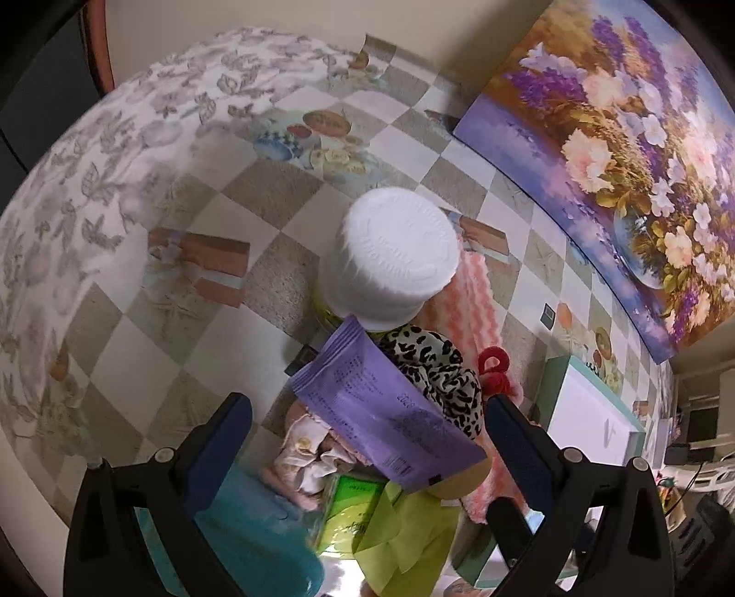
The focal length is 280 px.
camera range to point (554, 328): 25.4 centimetres.
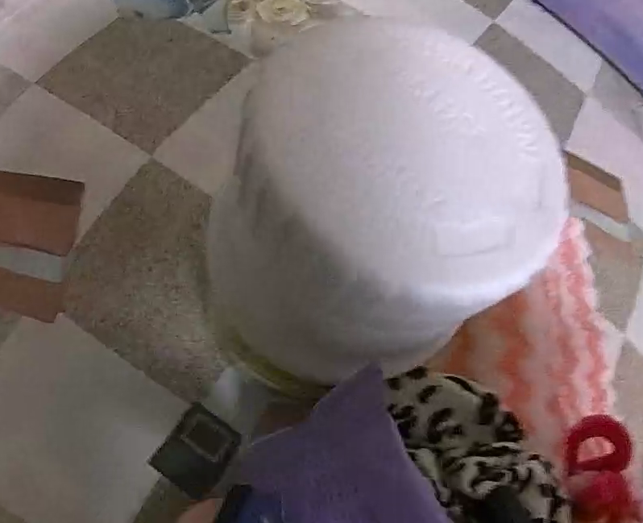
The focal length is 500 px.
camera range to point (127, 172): 16.5 centimetres.
